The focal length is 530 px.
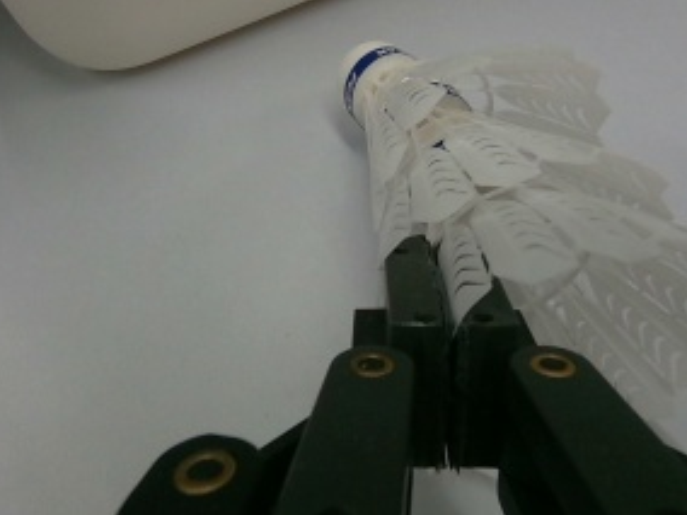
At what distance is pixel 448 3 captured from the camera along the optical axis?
0.687 ft

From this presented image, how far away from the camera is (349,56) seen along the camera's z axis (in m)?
0.163

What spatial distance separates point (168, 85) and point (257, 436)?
0.437ft

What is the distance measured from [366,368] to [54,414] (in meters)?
0.095

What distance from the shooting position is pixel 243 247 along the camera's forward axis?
0.153 meters

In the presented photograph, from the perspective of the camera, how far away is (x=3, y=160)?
0.181 metres

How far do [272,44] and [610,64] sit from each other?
0.127m

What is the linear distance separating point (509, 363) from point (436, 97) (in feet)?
0.220

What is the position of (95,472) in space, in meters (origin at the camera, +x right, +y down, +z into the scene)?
(-0.055, 0.048, 0.123)

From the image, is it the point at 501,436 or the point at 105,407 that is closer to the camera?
the point at 501,436

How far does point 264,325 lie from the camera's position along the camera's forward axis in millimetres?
139

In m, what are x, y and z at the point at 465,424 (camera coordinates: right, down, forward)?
(0.018, 0.024, 0.076)

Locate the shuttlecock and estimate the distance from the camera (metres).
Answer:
(504, 187), 0.094 metres

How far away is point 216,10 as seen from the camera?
7.39 inches

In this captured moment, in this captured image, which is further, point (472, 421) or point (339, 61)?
point (339, 61)

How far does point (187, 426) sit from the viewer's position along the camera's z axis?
12.6cm

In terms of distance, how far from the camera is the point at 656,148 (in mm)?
158

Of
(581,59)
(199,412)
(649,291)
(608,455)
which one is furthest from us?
(581,59)
